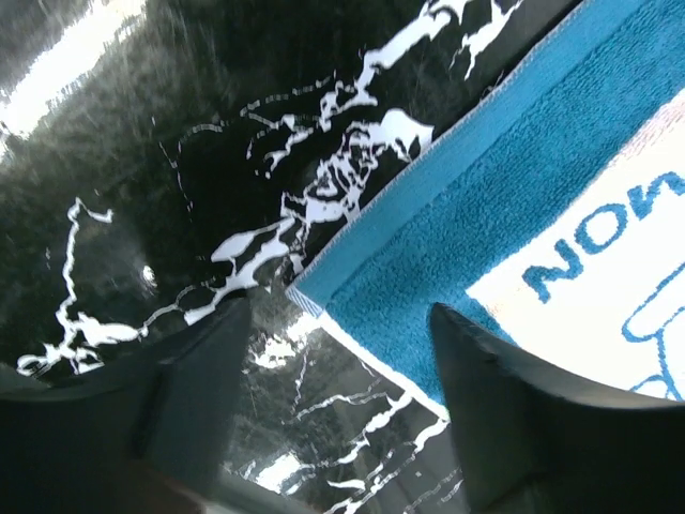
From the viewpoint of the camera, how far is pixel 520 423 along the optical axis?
2.91 inches

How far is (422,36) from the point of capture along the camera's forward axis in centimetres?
12.5

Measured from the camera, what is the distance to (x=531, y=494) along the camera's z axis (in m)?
0.072

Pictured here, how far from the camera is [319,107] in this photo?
0.416 feet

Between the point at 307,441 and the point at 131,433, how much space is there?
0.143 m

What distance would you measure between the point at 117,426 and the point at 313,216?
0.093 m

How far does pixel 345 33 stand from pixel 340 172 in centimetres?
4.1

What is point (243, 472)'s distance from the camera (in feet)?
0.636

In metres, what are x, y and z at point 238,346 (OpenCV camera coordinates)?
(-0.034, 0.027, 0.132)

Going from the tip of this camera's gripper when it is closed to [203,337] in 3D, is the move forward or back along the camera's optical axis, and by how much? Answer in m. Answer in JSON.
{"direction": "back", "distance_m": 0.045}

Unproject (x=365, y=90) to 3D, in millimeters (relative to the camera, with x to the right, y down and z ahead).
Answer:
(7, -52, 128)

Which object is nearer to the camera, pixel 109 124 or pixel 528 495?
pixel 528 495

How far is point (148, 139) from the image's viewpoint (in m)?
0.118

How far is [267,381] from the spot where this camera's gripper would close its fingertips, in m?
0.048

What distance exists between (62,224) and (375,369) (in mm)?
130

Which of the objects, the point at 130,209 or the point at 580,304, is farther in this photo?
the point at 580,304

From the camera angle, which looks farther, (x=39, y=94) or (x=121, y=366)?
(x=39, y=94)

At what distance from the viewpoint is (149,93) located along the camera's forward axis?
11.3 centimetres

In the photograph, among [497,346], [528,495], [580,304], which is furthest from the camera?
[580,304]

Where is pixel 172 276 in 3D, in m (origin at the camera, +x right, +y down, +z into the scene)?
(-0.057, 0.005, 0.140)

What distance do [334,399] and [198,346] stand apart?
10.3 cm

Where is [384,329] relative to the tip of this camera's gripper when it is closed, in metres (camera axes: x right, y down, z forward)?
(0.019, 0.009, 0.023)

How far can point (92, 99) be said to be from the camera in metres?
0.111

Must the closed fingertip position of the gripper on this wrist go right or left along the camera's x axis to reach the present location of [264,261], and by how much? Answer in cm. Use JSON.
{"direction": "left", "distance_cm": 2.6}

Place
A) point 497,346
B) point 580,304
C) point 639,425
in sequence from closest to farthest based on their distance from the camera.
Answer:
point 639,425
point 497,346
point 580,304

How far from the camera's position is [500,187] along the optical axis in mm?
154

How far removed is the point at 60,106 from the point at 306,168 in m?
0.069
